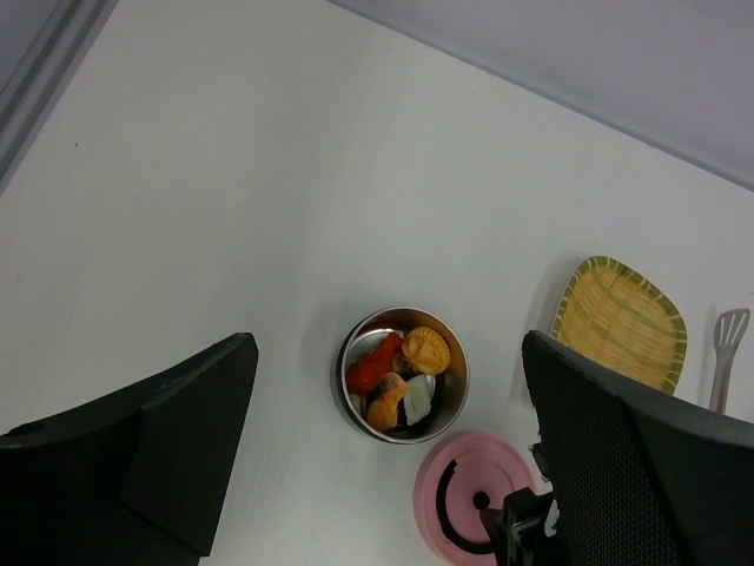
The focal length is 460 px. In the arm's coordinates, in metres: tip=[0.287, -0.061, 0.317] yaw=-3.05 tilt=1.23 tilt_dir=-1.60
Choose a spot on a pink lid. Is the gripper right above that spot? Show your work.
Pink lid: at (490, 468)
Going straight down, the gripper lands at: (287, 408)
Error right in the picture ≈ 0.199 m
Error up in the picture ≈ -0.054 m
Picture right, in the arm's axes = (cos(yaw), sin(yaw)) = (cos(-3.05), sin(-3.05)) = (-0.996, -0.091)
Picture up, in the arm's axes = (-sin(yaw), cos(yaw)) = (0.091, -0.996)
Move = error right * picture right + error up * picture up = 0.199 * (-0.996, -0.091) + (-0.054) * (0.091, -0.996) = (-0.203, 0.036) m
Goal = tip + move = (0.287, -0.061) + (-0.203, 0.036) = (0.084, -0.025) m
Length of the move = sqrt((-0.203)^2 + 0.036^2) = 0.206 m
Lined up (within 0.02 m)? 0.206 >= 0.02, so no
